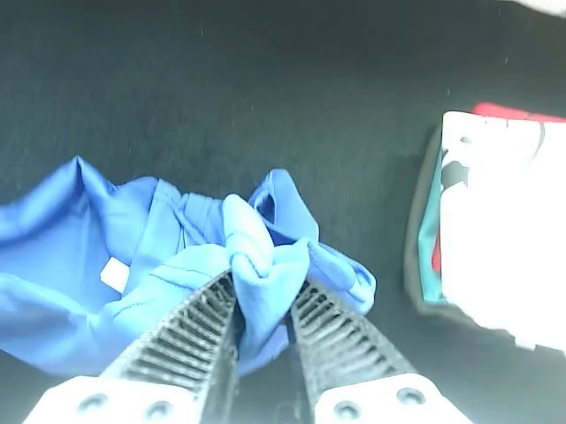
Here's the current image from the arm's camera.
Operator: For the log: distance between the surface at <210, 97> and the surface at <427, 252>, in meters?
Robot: I'd say 0.222 m.
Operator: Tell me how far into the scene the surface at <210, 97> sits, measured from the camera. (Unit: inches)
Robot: It's about 14.1 in away.
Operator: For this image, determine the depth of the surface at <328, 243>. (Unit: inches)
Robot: Somewhere near 12.8 in.
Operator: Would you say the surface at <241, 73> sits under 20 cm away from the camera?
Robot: No
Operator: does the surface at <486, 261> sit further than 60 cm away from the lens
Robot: No
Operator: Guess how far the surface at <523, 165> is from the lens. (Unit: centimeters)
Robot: Close to 27.3 cm.
